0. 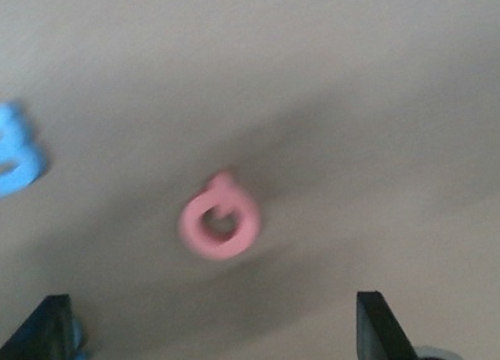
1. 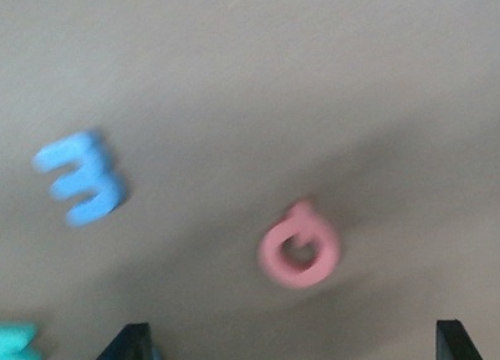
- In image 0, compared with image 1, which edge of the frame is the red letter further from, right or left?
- right
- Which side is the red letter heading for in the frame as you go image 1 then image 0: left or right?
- left
